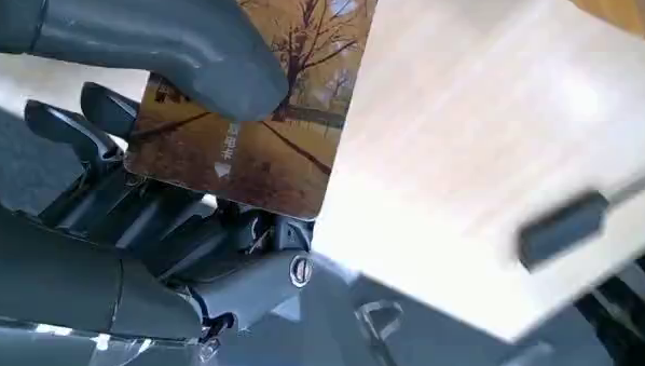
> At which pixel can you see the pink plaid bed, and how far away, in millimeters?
Not visible.
